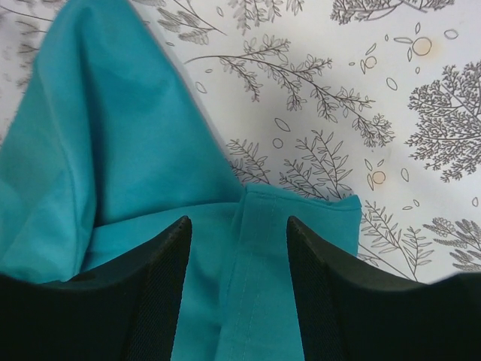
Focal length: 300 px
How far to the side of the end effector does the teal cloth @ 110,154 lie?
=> Left 3.3 inches
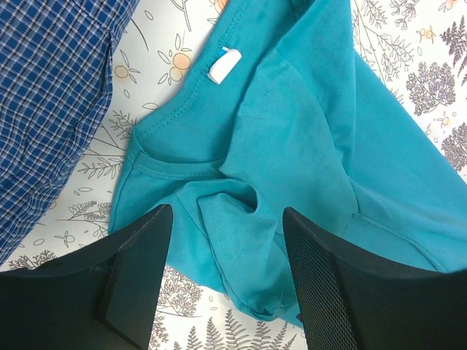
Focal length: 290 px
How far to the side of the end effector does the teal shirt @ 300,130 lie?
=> Right 2.5 inches
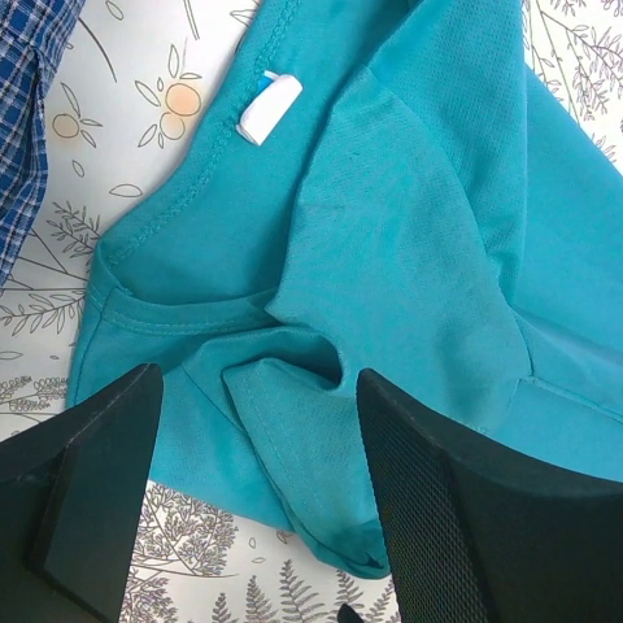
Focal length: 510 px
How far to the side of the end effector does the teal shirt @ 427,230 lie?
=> Right 2.9 inches
